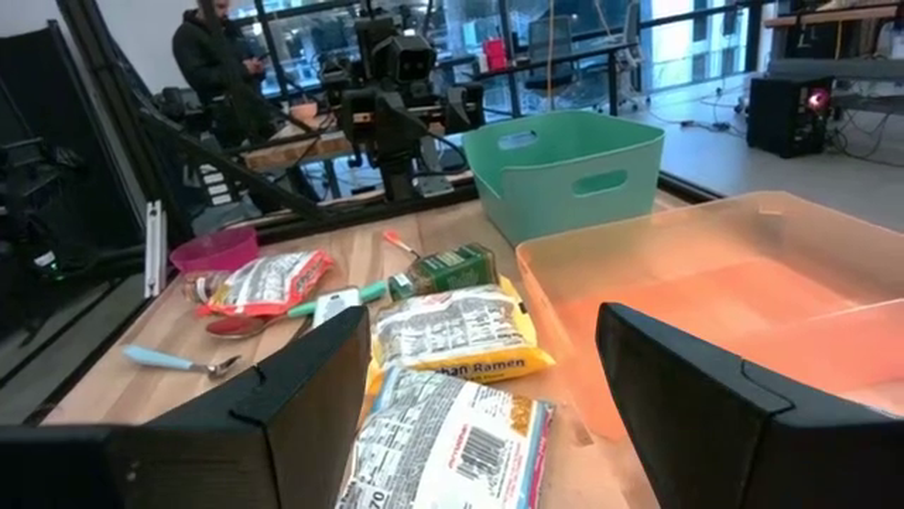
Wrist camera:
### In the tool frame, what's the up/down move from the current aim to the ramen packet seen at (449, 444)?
down by 13.0 cm

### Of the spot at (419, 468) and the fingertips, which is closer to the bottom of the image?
the spot at (419, 468)

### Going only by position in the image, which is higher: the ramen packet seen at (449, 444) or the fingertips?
the fingertips

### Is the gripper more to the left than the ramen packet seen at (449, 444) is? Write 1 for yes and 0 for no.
0

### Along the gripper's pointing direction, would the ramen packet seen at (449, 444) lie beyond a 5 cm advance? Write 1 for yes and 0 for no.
1

